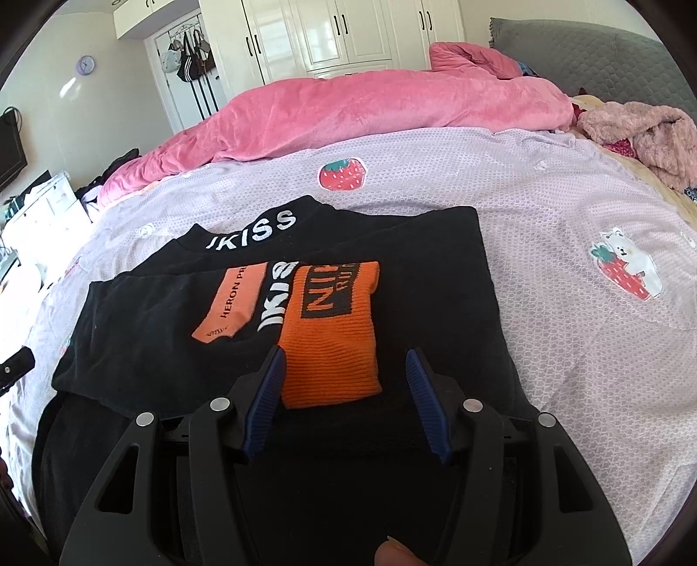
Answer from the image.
Operator: Compute the norm of the vector from the spot at pixel (131, 293) to the spot at pixel (307, 303). [m]
Robot: 0.207
Operator: What's the camera's distance to the spot at pixel (307, 303) in m?
Robot: 0.150
Operator: whats closer to the camera the spot at pixel (528, 225) or the spot at pixel (424, 485)
Robot: spot at pixel (424, 485)
Operator: depth from camera for the spot at pixel (329, 73)
[m]
Robot: 1.892
Operator: What's the distance from my viewpoint to the spot at pixel (131, 293) in m?
Robot: 0.209
Operator: What's the depth to the spot at pixel (388, 106) in m?
Robot: 0.339
Operator: I want to know how far the spot at pixel (424, 485) is from the spot at pixel (388, 106). [m]
Robot: 0.440
